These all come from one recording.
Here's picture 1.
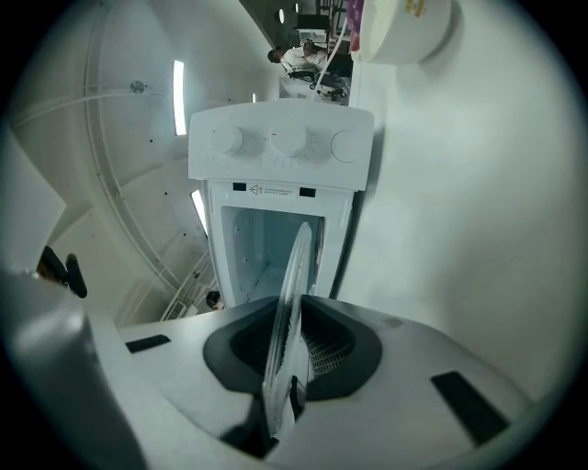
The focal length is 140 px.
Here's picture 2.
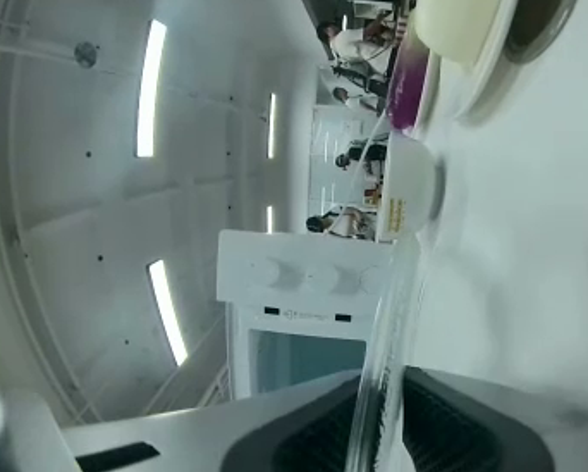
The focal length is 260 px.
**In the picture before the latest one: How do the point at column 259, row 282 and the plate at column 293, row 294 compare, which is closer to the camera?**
the plate at column 293, row 294

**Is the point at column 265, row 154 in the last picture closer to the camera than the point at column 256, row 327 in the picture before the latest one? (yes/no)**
no

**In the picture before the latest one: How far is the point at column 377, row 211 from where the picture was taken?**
6.0 in

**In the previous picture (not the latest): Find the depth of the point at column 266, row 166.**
5.9 in

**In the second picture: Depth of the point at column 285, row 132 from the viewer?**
217.9 in

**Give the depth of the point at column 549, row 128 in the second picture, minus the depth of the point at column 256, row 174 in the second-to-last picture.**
-4.0 in

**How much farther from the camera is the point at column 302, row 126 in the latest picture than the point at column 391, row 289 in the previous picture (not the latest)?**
208.5 in

